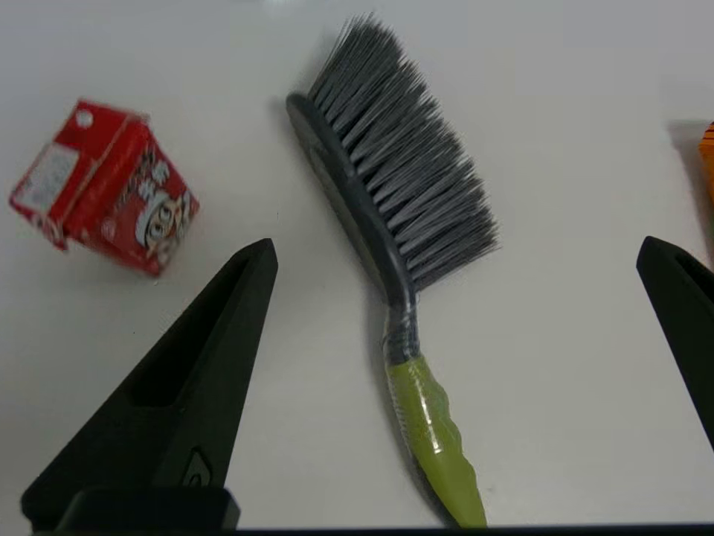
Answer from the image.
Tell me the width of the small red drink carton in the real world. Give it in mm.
52 mm or so.

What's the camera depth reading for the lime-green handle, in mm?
Estimated at 248 mm.

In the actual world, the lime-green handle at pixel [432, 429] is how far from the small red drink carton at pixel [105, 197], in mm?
~180 mm

